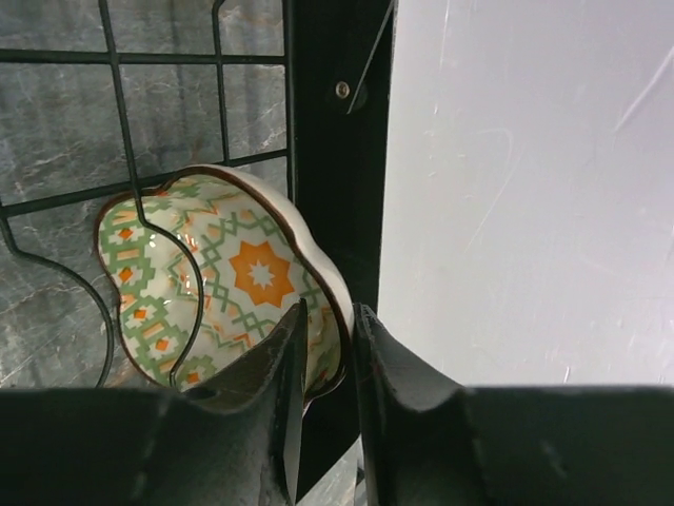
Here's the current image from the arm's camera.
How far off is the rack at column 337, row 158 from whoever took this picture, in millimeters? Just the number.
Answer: 159
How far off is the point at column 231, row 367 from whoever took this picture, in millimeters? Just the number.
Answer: 89
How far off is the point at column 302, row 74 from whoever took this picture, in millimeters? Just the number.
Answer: 155
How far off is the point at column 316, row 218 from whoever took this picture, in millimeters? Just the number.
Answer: 176
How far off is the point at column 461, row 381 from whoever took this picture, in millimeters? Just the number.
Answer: 353
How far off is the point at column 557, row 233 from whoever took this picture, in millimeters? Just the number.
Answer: 273
